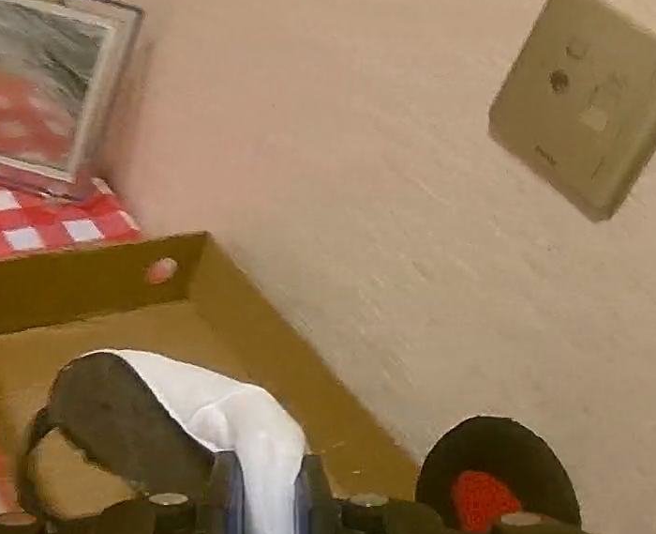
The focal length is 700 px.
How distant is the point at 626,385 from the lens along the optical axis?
1.024 ft

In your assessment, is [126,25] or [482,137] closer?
[482,137]

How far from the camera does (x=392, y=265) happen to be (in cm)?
41.0

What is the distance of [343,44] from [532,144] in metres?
0.146

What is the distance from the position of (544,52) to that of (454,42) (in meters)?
0.059

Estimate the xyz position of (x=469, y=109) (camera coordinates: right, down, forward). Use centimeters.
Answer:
(7.5, -8.3, 36.0)

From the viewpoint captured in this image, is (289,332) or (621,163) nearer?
(621,163)

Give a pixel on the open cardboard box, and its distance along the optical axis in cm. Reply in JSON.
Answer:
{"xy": [67, 292], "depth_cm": 44.1}

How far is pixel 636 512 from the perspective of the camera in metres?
0.310

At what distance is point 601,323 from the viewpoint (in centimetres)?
32.0

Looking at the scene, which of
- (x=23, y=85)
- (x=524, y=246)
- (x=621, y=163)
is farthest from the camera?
(x=23, y=85)

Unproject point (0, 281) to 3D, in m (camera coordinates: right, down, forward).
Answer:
(-0.200, 0.007, 0.396)

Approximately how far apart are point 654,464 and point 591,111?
6.69 inches

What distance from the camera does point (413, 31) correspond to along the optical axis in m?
0.379

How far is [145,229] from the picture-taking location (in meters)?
0.597

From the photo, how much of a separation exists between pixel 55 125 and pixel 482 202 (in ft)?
1.196

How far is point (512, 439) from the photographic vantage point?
0.845ft

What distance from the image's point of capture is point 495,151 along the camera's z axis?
1.157ft

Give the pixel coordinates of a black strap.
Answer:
[129,424]
